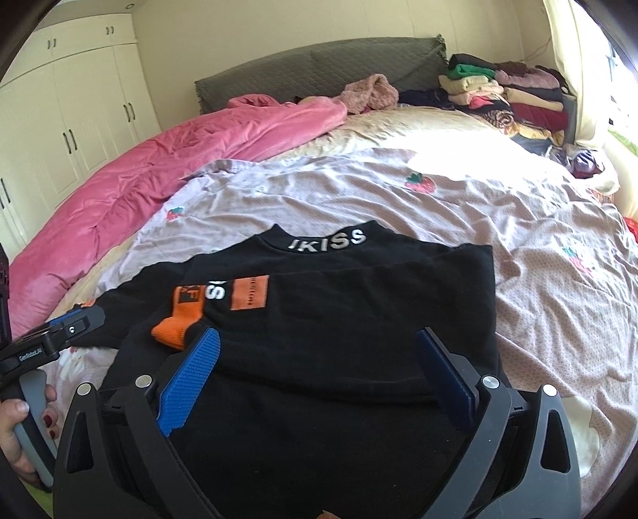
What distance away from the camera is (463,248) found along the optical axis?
226 millimetres

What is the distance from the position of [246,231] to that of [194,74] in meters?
2.46

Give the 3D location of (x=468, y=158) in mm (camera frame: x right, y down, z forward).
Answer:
(370, -254, 477)

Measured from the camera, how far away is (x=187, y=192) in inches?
24.26

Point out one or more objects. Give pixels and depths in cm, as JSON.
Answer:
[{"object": "strawberry-print sheet", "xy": [439, 192], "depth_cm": 36.0}, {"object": "sweatshirt", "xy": [379, 304], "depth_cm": 22.0}, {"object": "grey headboard", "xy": [319, 68], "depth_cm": 146.8}]

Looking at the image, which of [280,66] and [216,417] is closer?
[216,417]

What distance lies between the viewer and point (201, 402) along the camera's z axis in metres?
0.17

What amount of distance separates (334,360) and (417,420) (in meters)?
0.08

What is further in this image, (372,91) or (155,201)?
(372,91)

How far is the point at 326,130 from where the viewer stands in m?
0.91

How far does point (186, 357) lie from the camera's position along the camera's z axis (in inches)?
3.20

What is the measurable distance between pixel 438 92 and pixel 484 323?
6.062 ft

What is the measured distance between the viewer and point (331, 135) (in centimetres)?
87.5

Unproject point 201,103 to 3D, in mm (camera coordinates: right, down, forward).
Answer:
(-1059, -1454, 1710)

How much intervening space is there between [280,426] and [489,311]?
195 millimetres

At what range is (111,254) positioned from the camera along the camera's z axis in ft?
1.67

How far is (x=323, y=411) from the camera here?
0.505ft

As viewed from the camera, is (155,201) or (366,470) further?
(155,201)
